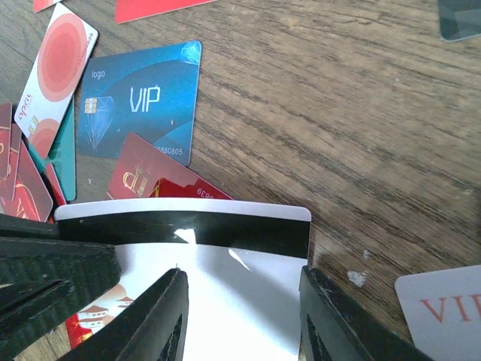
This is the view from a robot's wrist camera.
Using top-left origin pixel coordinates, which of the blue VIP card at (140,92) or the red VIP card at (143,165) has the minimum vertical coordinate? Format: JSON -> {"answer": "the blue VIP card"}
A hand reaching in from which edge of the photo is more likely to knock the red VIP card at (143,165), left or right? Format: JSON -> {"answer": "left"}
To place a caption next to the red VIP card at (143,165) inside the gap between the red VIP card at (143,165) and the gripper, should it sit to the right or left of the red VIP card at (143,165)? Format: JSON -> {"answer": "right"}
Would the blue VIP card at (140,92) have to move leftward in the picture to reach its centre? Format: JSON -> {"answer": "no"}
